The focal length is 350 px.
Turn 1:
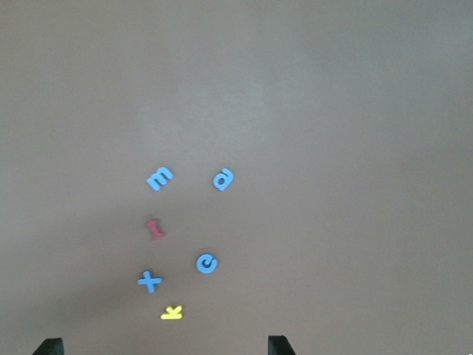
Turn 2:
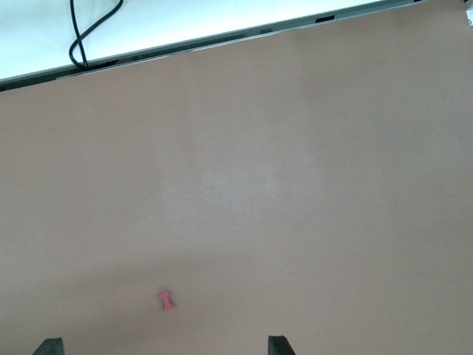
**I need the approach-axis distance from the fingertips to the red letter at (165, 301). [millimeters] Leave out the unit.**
413

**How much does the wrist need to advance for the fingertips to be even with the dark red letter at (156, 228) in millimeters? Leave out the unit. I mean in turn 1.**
394

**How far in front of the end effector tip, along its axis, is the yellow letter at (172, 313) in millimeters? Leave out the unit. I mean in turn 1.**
401

